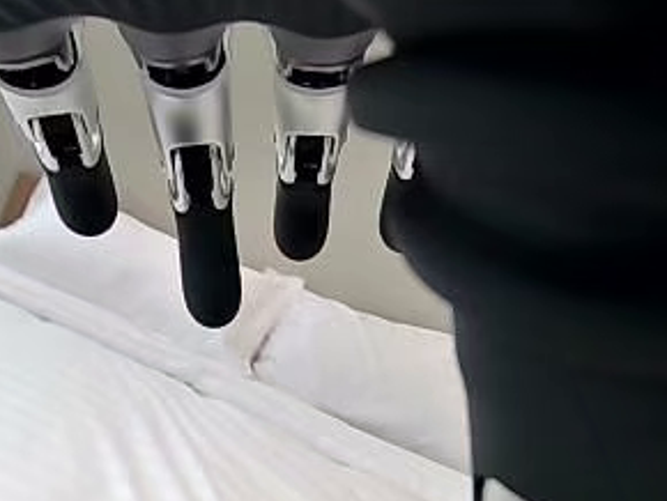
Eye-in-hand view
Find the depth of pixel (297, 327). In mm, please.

1268 mm.

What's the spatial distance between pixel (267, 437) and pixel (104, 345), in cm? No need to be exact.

28 cm.

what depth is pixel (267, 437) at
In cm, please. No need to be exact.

91 cm.

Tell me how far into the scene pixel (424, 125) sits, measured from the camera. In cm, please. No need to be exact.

7 cm.

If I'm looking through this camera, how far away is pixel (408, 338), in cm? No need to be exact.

129 cm.

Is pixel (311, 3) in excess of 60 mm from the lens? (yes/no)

Yes.

